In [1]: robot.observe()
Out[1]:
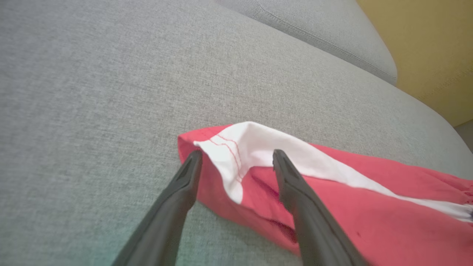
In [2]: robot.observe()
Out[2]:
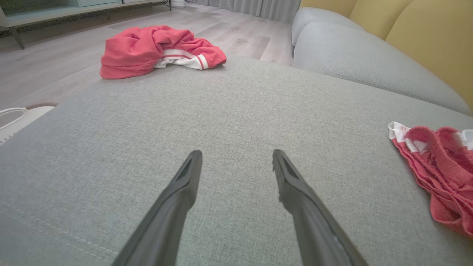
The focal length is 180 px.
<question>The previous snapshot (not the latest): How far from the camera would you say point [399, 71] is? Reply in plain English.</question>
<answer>Measured from the camera, point [399, 71] is 0.595 m away.</answer>
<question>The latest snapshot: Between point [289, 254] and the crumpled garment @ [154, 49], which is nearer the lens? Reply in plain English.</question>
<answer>Of the two, the crumpled garment @ [154, 49] and point [289, 254], the one nearest the camera is point [289, 254].</answer>
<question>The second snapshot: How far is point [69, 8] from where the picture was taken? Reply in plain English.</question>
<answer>The depth of point [69, 8] is 1.343 m.</answer>
